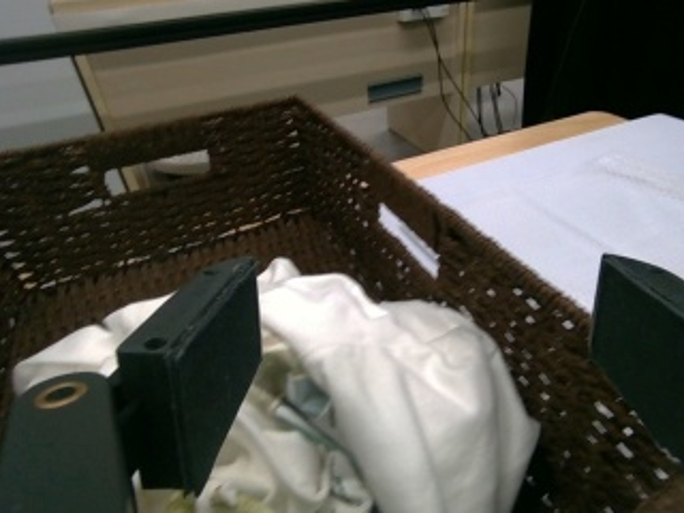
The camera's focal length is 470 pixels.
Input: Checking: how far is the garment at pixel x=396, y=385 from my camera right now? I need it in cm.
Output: About 17.0 cm from the camera.
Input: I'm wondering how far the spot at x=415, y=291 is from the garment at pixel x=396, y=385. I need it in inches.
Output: Estimated: 4.8 in.
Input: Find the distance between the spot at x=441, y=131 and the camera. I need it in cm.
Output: Depth: 177.5 cm.
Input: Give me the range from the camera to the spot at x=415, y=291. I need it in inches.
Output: Its depth is about 11.3 in.
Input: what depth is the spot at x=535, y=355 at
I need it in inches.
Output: That's 7.6 in.
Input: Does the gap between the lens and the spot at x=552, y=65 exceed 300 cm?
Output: no
